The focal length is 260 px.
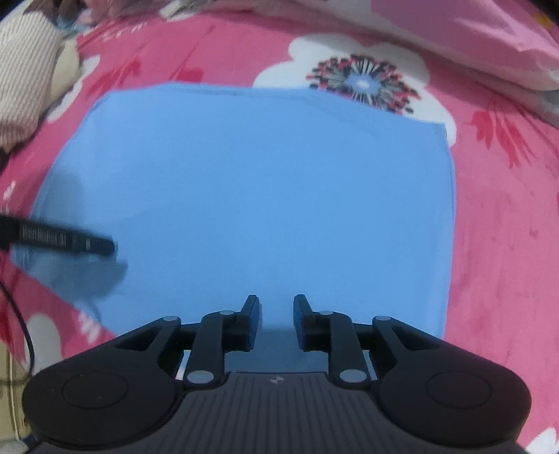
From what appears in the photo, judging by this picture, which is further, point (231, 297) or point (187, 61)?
point (187, 61)

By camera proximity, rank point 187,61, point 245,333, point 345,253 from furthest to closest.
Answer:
point 187,61, point 345,253, point 245,333

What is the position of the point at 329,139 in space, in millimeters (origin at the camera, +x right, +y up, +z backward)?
(44, 90, -224)

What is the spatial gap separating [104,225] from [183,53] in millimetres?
264

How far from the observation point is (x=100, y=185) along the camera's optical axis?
9.49 inches

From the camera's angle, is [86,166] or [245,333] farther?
[86,166]

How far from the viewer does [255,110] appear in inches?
9.49

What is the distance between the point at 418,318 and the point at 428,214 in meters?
0.086

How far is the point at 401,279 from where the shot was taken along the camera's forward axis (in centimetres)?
18.7

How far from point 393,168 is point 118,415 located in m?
0.240

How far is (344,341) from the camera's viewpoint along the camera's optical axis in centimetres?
7.2

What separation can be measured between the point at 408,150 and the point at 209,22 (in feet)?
1.203

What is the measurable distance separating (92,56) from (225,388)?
651 millimetres

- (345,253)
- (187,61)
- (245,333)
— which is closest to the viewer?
(245,333)

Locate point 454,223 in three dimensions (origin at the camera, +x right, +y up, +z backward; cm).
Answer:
(15.1, 1.3, -19.3)

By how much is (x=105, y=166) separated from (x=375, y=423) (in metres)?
0.326

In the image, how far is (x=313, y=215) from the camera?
20.6 centimetres

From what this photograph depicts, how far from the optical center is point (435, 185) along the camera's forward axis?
0.201 metres

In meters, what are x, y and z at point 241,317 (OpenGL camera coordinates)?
(-0.014, -0.028, -0.091)

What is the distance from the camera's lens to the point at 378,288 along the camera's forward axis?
0.186 metres

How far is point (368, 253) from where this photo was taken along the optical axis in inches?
7.67

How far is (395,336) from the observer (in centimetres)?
7.2
